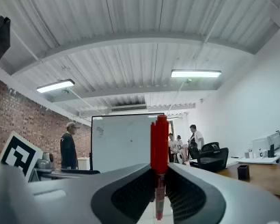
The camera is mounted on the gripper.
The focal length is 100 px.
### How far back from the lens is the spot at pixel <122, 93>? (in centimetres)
303.2 centimetres or so.

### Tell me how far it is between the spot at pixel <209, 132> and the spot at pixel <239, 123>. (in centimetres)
About 160.7 centimetres apart.

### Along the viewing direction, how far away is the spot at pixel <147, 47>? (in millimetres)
About 1728 millimetres.

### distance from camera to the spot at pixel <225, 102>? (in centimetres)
It's about 242.1 centimetres away.

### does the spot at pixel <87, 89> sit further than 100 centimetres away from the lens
Yes

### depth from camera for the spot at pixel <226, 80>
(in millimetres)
It's roughly 2262 millimetres from the lens.

